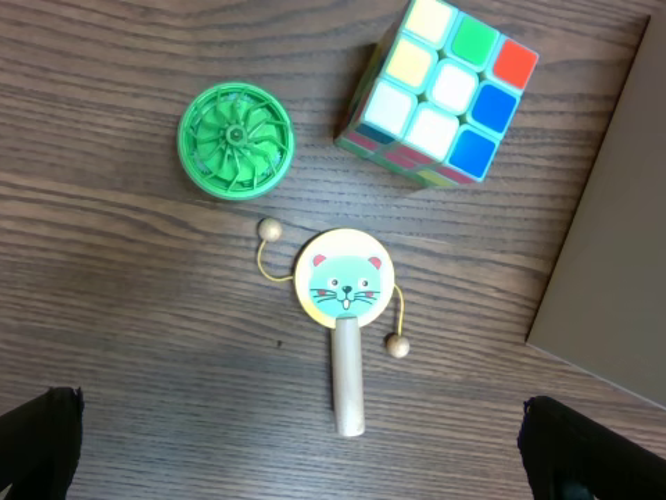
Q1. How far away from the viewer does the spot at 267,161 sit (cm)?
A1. 20.0

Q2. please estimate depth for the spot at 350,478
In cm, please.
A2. 24.3

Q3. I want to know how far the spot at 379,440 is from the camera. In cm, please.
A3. 24.4

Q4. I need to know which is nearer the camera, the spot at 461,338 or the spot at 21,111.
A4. spot at 21,111

